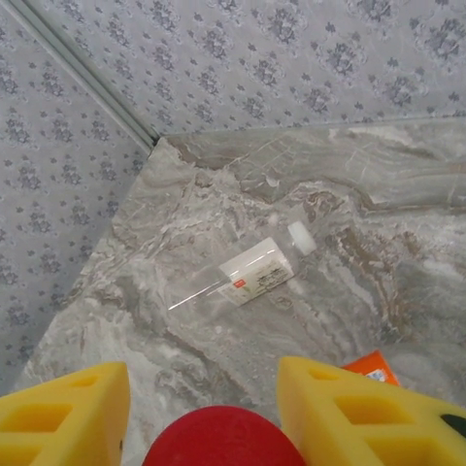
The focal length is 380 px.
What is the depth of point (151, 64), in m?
0.67
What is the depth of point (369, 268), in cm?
42.4
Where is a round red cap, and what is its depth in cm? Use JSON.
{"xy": [215, 436], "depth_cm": 7.1}
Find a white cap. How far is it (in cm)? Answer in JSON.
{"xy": [304, 242], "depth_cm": 42.9}
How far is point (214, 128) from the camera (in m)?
0.75
